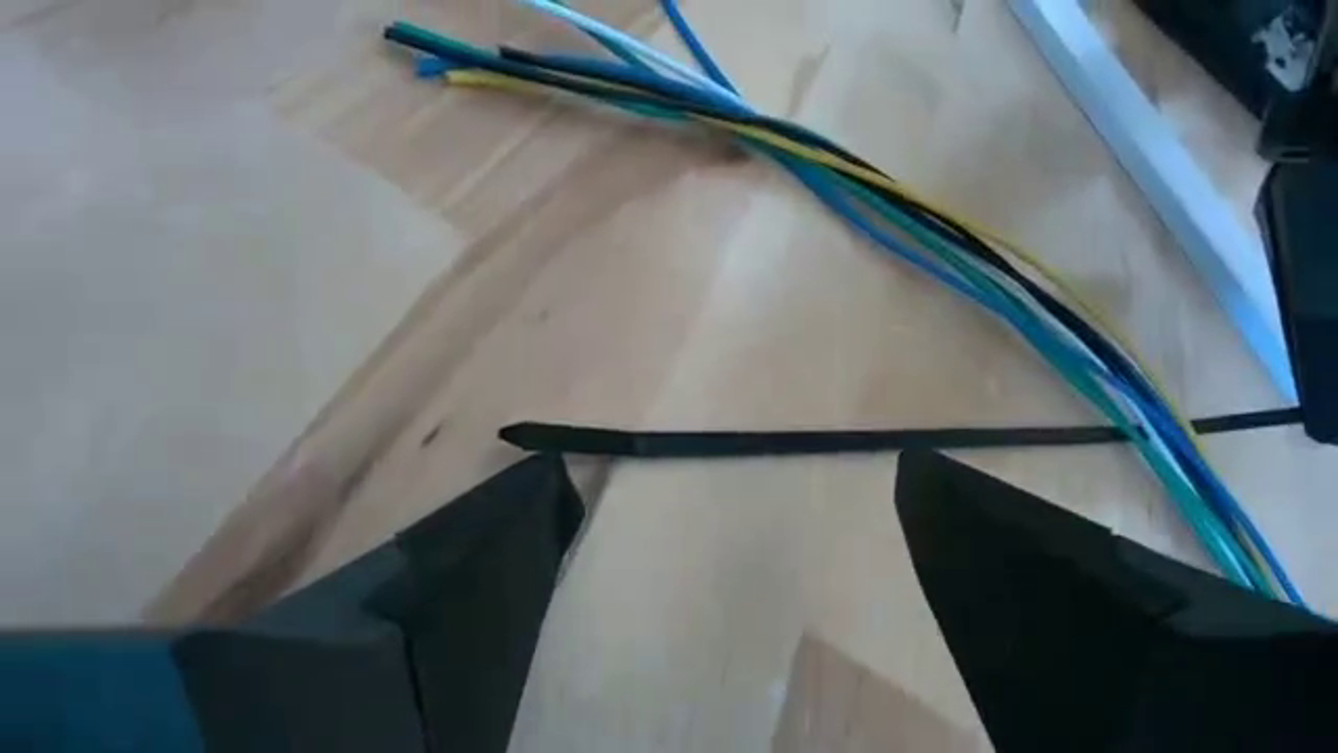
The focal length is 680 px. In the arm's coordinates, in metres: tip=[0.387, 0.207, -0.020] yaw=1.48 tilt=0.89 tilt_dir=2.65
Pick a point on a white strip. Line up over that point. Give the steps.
White strip: at (1224, 249)
Where the gripper would land: (675, 519)
Error right in the picture ≈ 0.217 m
Error up in the picture ≈ 0.119 m
Picture right, in the arm's axes = (cos(yaw), sin(yaw)) = (cos(1.48), sin(1.48)) = (0.091, 0.996)
Picture up, in the arm's axes = (-sin(yaw), cos(yaw)) = (-0.996, 0.091)
Move = error right × picture right + error up × picture up = 0.217 × (0.091, 0.996) + 0.119 × (-0.996, 0.091) = (-0.099, 0.227) m
Goal = tip + move = (0.387, 0.207) + (-0.099, 0.227) = (0.288, 0.434) m
Distance to move = √((-0.099)² + 0.227²) = 0.248 m
Lined up before the move (within 0.02 m)? 0.248 ≥ 0.02, so no
